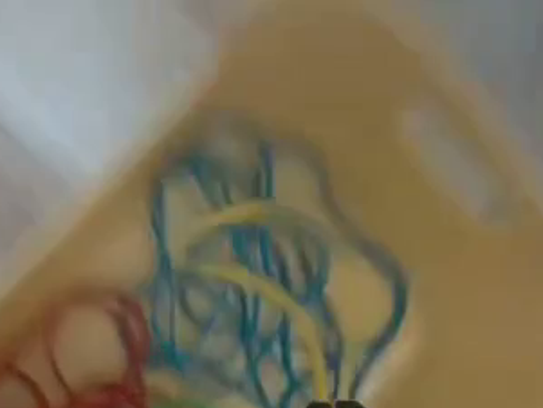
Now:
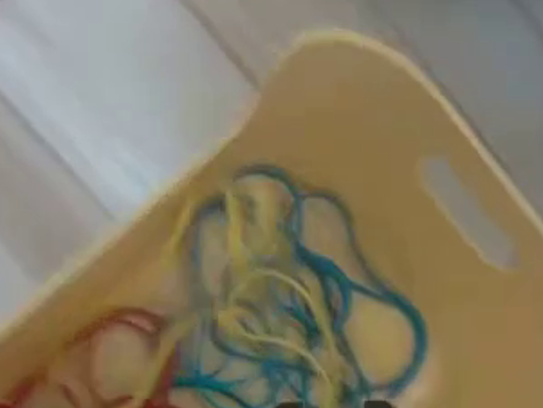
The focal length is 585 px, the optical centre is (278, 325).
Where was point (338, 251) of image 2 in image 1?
[311, 208]
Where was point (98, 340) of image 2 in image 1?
[61, 327]
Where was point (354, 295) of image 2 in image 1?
[331, 255]
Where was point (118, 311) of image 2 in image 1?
[80, 293]
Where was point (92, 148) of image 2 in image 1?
[32, 110]
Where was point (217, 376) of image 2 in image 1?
[193, 352]
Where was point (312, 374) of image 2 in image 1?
[294, 342]
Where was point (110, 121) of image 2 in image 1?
[50, 77]
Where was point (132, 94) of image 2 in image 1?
[72, 43]
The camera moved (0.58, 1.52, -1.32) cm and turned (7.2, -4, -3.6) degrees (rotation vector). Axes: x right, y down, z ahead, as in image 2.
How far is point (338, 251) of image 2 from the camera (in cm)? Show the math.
Match in image 1: (311, 208)
Lens distortion: small
Without the rotation = (311, 208) rotated by (-7.2, 4, 3.6) degrees = (356, 286)
Parallax in y = 286 − 251 = 35 px
Pixels from centre = 286 − 325 = -39 px
Depth = (focal length × move down − pixels from centre × move ahead) / parallax = (585 × 1.52 − (-39) × (-1.32)) / 35 = (889.2 − 51.48) / 35 = 837.72 / 35 = 23.9 cm
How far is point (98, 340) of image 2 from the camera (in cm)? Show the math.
Match in image 1: (61, 327)
Lens distortion: small
Without the rotation = (61, 327) rotated by (-7.2, 4, 3.6) degrees = (103, 388)
Parallax in y = 388 − 340 = 48 px
Pixels from centre = 388 − 325 = 63 px
Depth = (focal length × move down − pixels from centre × move ahead) / parallax = (585 × 1.52 − 63 × (-1.32)) / 48 = (889.2 − (-83.16)) / 48 = 972.36 / 48 = 20.3 cm
